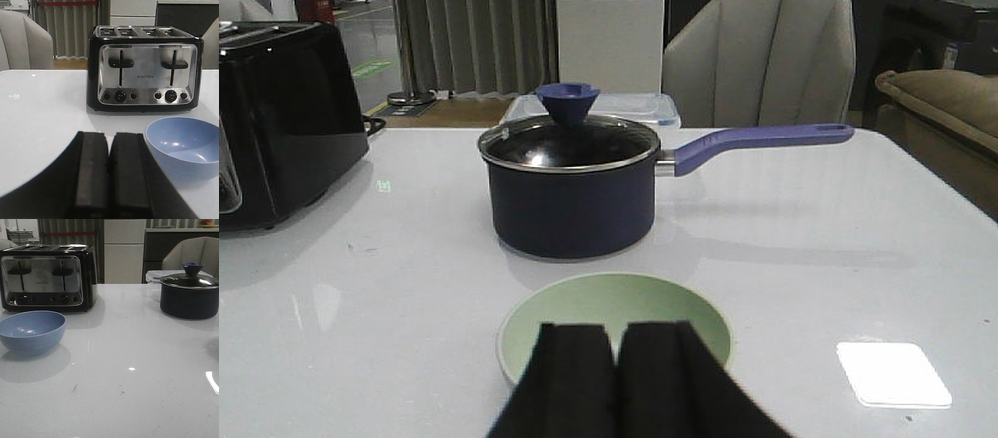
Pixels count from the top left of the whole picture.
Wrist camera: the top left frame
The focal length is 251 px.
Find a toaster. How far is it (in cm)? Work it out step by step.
Position in the image: (145, 68)
Opposite edges: (88, 68), (201, 68)
Size in the image = 201 - 88 = 113 px
Real size ≈ 24.9 cm
Depth = focal length * real size / size in the image = 251 * 24.9 / 113 = 55.3 cm
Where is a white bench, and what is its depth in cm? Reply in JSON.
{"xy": [22, 115], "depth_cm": 57.4}
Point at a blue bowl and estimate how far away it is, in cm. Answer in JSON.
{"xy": [189, 147], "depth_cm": 44.2}
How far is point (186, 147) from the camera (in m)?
0.443
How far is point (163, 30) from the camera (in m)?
0.678
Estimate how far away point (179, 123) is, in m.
0.450
